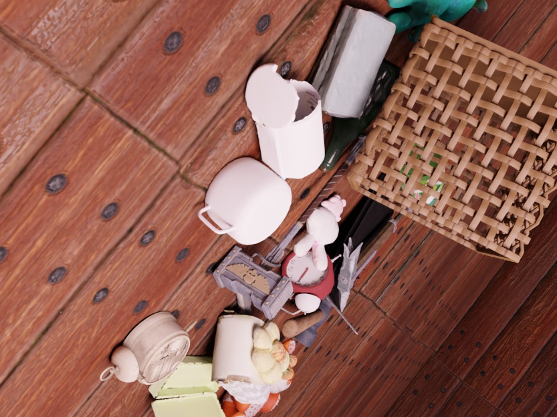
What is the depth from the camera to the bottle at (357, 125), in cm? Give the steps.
Edge pixels: (399, 73), (320, 165)
Real size parallel to the image plane: about 16.5 cm
Size in the image = sqrt((399 - 320)^2 + (165 - 73)^2) = 121 px
Focal length: about 610 px
Depth = focal length * real size / size in the image = 610 * 16.5 / 121 = 83.2 cm
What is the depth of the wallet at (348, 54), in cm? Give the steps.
Edge pixels: (372, 11), (330, 116)
Real size parallel to the image plane: about 13.8 cm
Size in the image = sqrt((372 - 330)^2 + (116 - 11)^2) = 113 px
Depth = focal length * real size / size in the image = 610 * 13.8 / 113 = 74.5 cm
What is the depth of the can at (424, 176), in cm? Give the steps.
Edge pixels: (439, 154), (417, 199)
Real size parallel to the image plane: about 9.3 cm
Size in the image = sqrt((439 - 417)^2 + (199 - 154)^2) = 50 px
Depth = focal length * real size / size in the image = 610 * 9.3 / 50 = 113.5 cm
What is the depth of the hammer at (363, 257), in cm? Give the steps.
Edge pixels: (398, 213), (337, 307)
Real size parallel to the image plane: about 20.7 cm
Size in the image = sqrt((398 - 337)^2 + (307 - 213)^2) = 112 px
Depth = focal length * real size / size in the image = 610 * 20.7 / 112 = 112.7 cm
